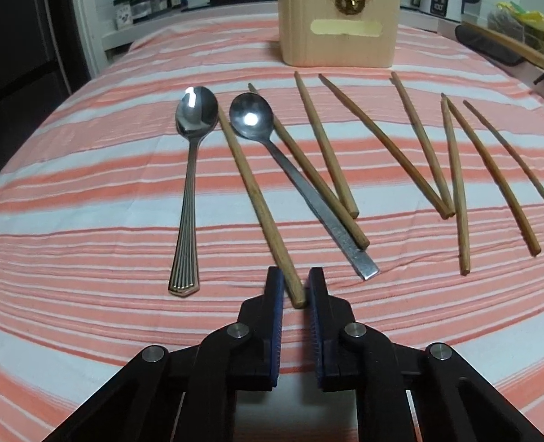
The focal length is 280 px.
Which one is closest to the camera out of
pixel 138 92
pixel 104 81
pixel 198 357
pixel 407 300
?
pixel 198 357

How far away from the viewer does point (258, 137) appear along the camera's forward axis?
0.691 ft

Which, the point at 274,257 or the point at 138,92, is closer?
the point at 274,257

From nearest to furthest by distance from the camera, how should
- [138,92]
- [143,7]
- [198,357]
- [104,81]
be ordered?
1. [198,357]
2. [138,92]
3. [104,81]
4. [143,7]

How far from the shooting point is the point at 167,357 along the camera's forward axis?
0.234 ft

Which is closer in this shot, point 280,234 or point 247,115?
point 280,234

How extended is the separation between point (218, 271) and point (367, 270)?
7.4 cm

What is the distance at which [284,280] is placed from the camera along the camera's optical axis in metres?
0.129

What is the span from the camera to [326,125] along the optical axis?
8.62 inches

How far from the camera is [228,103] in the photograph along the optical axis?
0.852 feet

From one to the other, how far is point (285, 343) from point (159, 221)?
104 mm

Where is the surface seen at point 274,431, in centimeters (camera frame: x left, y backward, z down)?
(0.1, -8.3, 8.1)

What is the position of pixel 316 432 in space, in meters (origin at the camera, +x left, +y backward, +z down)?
(-0.015, -0.082, 0.081)

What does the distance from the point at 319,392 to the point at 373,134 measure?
190 mm

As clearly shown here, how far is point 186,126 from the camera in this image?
0.220 m

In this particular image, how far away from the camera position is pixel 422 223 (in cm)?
14.3

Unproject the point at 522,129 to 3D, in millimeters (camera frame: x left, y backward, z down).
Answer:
(-299, -216, -107)

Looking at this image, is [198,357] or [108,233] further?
[108,233]

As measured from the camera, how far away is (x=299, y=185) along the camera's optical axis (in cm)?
17.1

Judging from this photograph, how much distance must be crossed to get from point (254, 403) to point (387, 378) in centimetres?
5.8

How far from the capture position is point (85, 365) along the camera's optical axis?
0.099 metres

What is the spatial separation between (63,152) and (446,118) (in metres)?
0.408

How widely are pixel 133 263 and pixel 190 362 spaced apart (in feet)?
0.284
